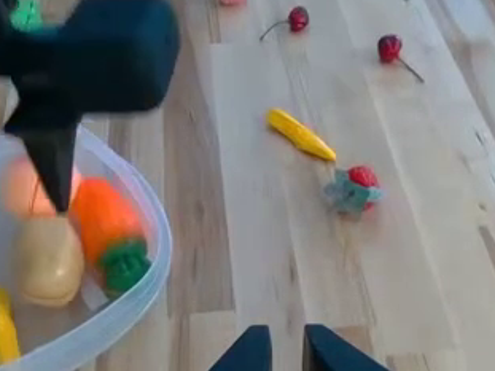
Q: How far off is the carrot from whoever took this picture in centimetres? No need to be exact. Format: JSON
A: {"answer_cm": 33}
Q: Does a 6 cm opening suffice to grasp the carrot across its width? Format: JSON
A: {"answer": true}
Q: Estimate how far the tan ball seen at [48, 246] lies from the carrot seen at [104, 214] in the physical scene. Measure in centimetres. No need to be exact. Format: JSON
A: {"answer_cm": 4}
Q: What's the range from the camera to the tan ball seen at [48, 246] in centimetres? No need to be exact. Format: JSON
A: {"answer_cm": 33}
